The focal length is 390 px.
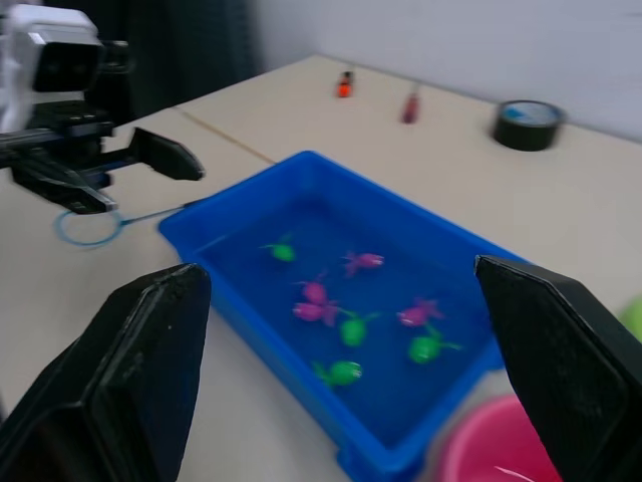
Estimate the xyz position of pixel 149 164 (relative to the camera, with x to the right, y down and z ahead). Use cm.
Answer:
(-13.6, -5.9, 31.1)

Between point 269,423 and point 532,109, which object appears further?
point 532,109

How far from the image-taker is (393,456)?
205 millimetres

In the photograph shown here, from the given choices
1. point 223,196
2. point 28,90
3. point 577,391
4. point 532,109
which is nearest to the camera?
point 577,391

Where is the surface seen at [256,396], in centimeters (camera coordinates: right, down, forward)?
(-4.9, 12.0, 29.8)

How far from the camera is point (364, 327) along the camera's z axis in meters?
0.32

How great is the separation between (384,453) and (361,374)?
0.09 metres

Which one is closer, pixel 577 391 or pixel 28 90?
pixel 577 391

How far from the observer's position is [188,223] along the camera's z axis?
38.7 centimetres

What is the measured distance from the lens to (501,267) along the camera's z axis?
87 millimetres

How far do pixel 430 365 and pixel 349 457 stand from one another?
0.311ft

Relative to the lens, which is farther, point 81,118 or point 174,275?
point 81,118

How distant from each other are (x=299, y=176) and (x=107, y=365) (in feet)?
1.34

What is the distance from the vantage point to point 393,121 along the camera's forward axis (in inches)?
25.69

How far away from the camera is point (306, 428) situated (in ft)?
0.92

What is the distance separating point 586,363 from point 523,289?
0.02 metres

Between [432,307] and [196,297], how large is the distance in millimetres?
277

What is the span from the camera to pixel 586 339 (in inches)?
2.42

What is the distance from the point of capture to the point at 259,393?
0.981ft

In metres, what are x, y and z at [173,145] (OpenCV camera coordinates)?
(-0.111, -0.070, 0.294)

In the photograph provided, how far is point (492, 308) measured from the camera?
0.301 ft

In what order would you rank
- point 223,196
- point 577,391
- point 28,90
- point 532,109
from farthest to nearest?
point 532,109 > point 223,196 > point 28,90 > point 577,391

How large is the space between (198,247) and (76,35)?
218 mm
